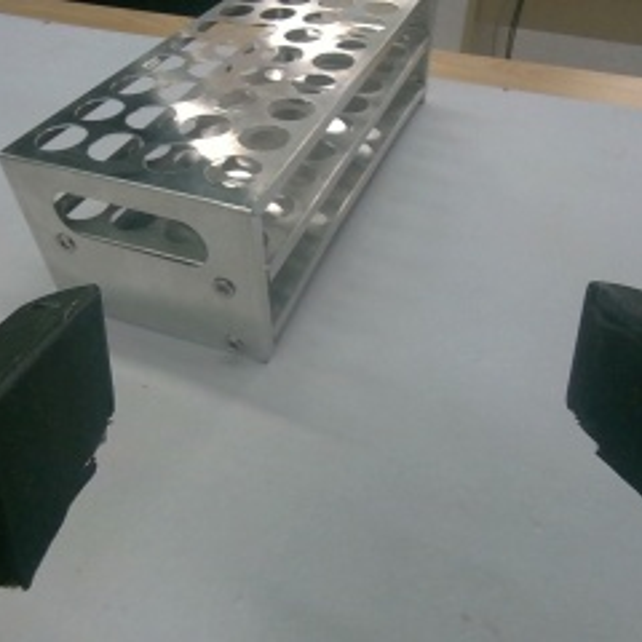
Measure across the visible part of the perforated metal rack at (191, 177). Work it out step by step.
True size ≈ 11.6 cm
Edge pixels: (122, 69), (350, 205)
Apparent size = √((350 − 122)² + (205 − 69)²) = 265 px
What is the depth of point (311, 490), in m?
0.19
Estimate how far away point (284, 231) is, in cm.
21.9
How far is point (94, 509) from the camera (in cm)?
18.8
